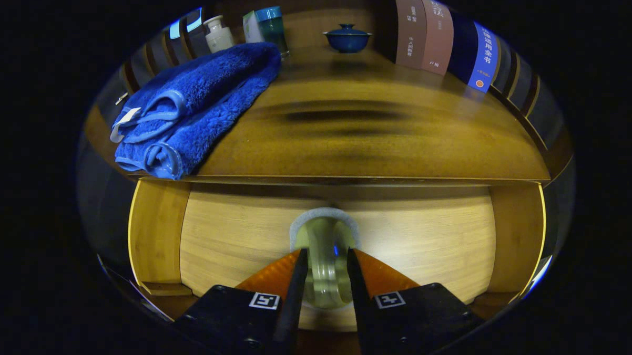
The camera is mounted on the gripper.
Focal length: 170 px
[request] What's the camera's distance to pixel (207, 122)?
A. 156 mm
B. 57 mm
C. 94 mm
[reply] C.
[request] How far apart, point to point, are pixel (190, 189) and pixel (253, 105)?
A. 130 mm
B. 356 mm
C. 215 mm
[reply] C.
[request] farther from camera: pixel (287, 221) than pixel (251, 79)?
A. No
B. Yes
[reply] B.
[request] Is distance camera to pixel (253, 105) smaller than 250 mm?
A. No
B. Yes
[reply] B.
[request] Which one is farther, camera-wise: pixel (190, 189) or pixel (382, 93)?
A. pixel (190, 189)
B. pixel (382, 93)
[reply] A.
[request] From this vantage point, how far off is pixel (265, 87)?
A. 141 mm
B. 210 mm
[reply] A.
